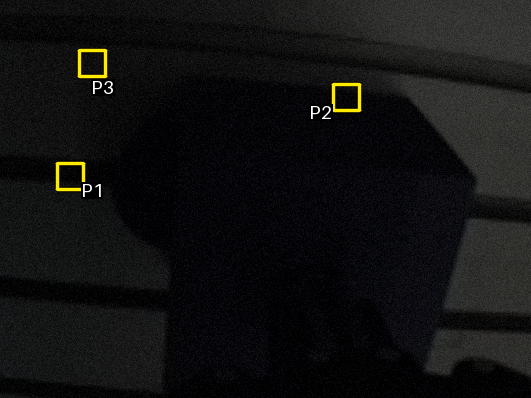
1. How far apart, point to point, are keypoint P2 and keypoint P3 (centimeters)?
8.3
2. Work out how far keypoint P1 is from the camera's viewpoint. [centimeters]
24.4
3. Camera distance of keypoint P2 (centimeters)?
22.3
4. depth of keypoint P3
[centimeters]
22.3
